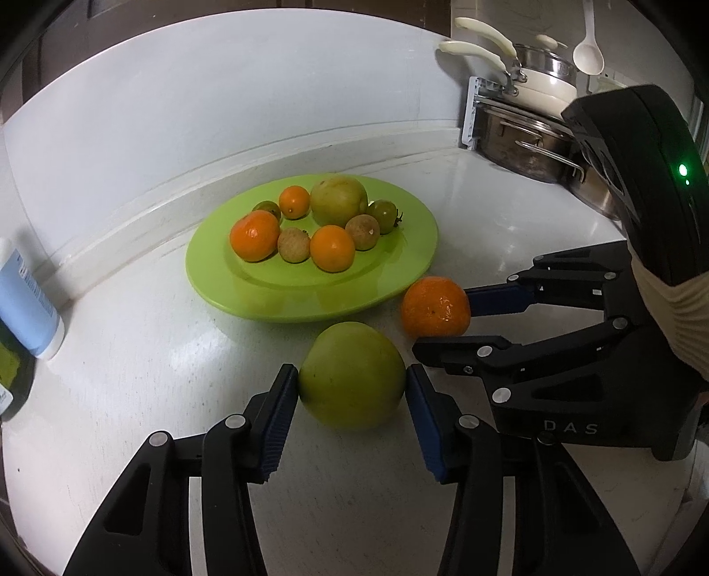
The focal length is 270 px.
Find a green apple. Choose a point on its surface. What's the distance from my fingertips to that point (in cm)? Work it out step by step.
Where the fingertips would meet: pixel (350, 372), depth: about 13.1 cm
Green apple: pixel (353, 371), depth: about 10.3 cm
Forward = object depth - fingertip depth = 10.3 - 13.1 = -2.8 cm
Right of the fingertips: about 0.1 cm
Down from the fingertips: about -0.8 cm
Straight-line distance = sqrt(forward^2 + right^2 + down^2) = sqrt((-2.8)^2 + 0.1^2 + (-0.8)^2) = 2.9 cm
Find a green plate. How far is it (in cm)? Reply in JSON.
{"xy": [271, 290], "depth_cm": 18.2}
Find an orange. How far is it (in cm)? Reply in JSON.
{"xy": [434, 306], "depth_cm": 14.3}
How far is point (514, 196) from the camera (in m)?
0.33
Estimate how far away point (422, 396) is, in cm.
9.3
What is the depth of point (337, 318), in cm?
18.0
